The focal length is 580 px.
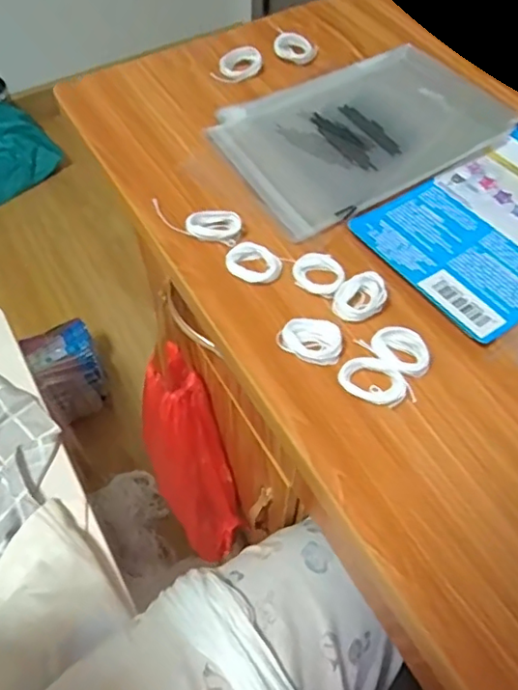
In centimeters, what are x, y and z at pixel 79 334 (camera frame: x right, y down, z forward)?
(-35.3, -2.1, 114.0)

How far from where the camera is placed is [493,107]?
1.464 ft

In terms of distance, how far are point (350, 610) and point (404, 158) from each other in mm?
354

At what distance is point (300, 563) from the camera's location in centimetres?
48.4

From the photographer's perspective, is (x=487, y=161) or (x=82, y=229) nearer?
(x=487, y=161)

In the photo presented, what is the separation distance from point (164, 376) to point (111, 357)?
695 millimetres

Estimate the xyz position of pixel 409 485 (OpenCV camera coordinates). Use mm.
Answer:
(75, 71, 288)

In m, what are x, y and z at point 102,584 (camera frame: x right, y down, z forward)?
(-0.149, 0.228, 0.548)

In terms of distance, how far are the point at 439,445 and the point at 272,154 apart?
0.241 m

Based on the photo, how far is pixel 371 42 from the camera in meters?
0.503

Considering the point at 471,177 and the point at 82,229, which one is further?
the point at 82,229

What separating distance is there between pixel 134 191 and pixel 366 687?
0.442 m

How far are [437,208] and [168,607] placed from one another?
0.371 metres

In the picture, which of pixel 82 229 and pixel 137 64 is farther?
pixel 82 229

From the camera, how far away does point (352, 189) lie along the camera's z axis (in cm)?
39.8

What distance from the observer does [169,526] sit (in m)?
1.005

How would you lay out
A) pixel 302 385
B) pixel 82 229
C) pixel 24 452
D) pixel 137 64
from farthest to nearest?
1. pixel 82 229
2. pixel 24 452
3. pixel 137 64
4. pixel 302 385

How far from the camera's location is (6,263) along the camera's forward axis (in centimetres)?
136.2

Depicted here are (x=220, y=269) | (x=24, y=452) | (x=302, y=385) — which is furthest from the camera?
(x=24, y=452)

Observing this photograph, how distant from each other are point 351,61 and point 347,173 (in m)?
0.150

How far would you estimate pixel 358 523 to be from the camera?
28.0cm

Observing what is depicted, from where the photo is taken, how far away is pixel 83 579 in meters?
0.547

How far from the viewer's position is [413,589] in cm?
26.2
